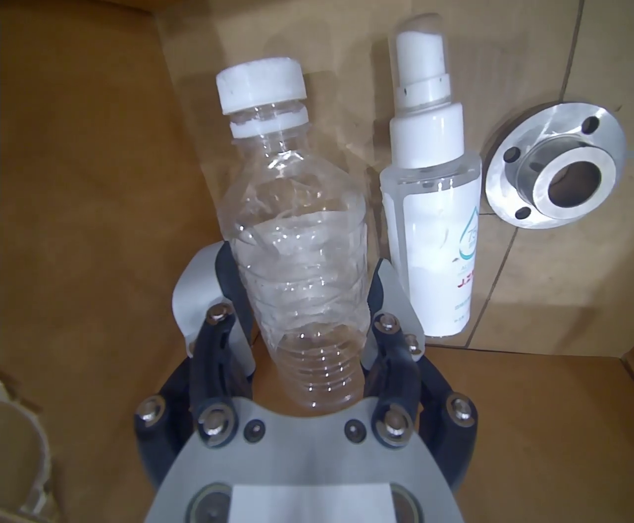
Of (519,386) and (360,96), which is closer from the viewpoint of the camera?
(360,96)

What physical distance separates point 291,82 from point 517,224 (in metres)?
0.127

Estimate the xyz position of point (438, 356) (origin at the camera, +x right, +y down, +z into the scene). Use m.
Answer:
(0.101, 0.072, 0.182)

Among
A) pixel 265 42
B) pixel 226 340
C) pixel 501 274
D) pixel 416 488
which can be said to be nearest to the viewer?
pixel 416 488

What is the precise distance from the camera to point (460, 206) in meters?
0.093

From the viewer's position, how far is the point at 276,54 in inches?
4.19

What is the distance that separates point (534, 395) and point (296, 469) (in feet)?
0.610

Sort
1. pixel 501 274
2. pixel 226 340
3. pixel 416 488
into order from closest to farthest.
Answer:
pixel 416 488
pixel 226 340
pixel 501 274

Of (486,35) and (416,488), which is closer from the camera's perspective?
(416,488)

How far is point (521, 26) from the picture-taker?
78mm

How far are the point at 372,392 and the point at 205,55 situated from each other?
16.5 cm

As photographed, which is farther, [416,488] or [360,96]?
[360,96]

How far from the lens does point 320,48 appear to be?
10.1 centimetres

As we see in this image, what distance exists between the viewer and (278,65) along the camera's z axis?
0.072 m

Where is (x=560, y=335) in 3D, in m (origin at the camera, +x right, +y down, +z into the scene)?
(0.176, 0.050, 0.152)

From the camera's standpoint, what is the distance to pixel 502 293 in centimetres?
14.6

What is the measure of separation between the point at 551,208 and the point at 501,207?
0.022 m

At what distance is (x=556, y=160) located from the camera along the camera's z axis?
3.31 inches

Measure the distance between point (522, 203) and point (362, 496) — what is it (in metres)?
0.138

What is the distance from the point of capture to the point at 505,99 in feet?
0.309

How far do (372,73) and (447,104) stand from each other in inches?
1.56

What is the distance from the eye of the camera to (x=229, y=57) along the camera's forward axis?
110 mm

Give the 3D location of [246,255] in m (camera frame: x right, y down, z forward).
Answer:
(-0.025, -0.003, 0.097)
